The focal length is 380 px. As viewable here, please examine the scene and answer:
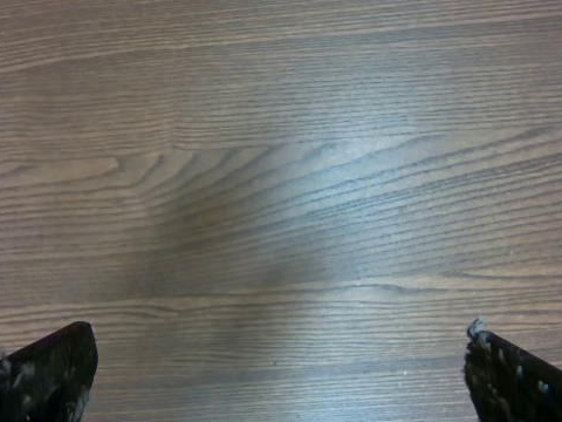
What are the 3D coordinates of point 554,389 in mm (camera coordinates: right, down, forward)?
(48, 31, 65)

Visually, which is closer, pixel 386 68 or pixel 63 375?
pixel 63 375

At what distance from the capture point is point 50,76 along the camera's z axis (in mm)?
329

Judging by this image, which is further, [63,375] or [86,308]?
[86,308]

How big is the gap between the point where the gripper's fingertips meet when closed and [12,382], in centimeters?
5.6

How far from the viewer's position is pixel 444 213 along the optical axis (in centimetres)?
32.6

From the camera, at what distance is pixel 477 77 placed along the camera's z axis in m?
0.324

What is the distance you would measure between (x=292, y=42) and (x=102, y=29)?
0.164m

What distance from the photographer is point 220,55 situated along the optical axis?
327mm

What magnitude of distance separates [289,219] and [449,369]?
0.191m

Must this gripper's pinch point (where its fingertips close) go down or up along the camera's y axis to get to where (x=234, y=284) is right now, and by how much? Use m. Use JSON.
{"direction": "down", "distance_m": 0.029}

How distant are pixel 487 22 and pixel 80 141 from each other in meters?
0.366

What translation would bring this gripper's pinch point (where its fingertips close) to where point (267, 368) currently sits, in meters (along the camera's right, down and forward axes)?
(-0.012, 0.103, 0.235)

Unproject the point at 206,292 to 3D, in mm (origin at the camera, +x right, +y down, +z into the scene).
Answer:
(-64, 70, 330)

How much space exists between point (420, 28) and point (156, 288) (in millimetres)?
320

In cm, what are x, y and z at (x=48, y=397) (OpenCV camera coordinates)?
(-4.8, 3.9, 7.9)

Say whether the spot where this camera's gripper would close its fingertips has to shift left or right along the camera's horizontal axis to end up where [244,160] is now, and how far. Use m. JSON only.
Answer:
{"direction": "left", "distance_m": 0.032}

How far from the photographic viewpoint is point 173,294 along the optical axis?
33.0cm

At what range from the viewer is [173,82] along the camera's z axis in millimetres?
328

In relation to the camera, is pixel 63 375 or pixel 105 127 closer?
pixel 63 375

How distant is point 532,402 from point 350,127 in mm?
277

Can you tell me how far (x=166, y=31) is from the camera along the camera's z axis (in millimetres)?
327

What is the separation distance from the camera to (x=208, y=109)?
1.074 ft

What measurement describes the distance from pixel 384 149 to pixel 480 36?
5.05 inches

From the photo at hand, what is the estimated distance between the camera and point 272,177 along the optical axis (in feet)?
1.074
